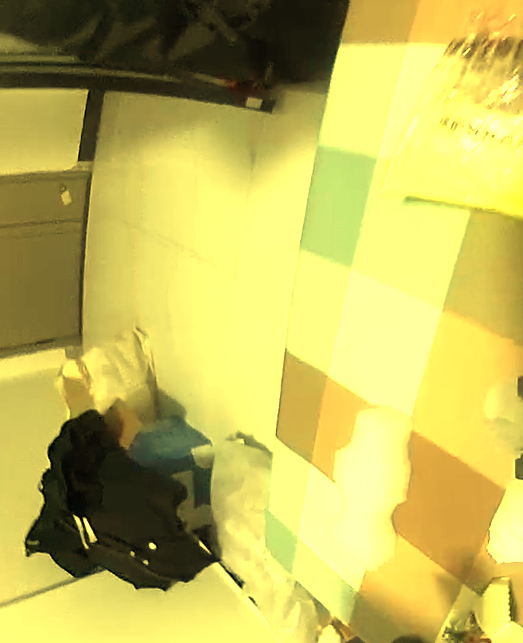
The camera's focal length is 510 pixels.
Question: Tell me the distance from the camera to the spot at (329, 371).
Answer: 294mm

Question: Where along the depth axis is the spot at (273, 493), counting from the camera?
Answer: 355mm

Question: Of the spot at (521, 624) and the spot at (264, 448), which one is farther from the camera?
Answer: the spot at (264, 448)

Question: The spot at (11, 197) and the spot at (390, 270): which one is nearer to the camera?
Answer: the spot at (390, 270)

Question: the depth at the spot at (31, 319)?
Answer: 2339mm

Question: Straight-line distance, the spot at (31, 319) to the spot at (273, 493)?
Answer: 2295mm

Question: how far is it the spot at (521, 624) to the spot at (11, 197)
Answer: 2411mm

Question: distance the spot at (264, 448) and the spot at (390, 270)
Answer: 954mm

